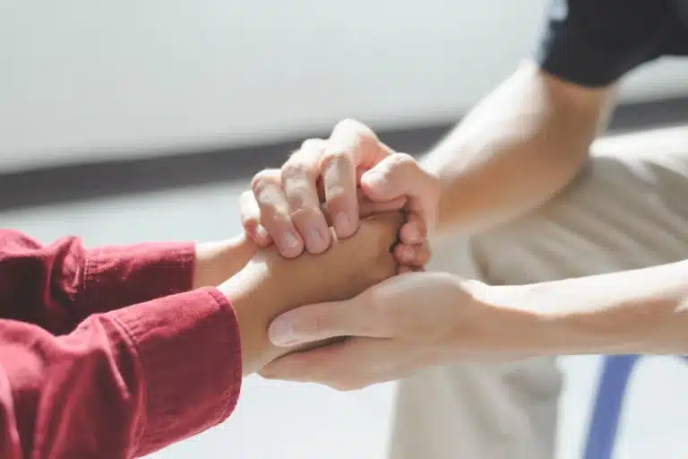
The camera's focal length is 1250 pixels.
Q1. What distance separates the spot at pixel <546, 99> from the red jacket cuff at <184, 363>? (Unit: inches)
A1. 17.1 in

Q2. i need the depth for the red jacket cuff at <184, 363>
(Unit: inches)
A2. 31.9 in

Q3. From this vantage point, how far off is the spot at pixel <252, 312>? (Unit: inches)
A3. 34.9 in

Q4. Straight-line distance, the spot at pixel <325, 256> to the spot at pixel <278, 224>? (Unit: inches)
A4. 1.7 in

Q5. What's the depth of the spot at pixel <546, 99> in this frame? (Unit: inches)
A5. 42.4 in

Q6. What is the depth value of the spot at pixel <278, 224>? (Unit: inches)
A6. 36.7 in

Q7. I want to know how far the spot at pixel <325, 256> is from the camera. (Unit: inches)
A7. 37.1 in

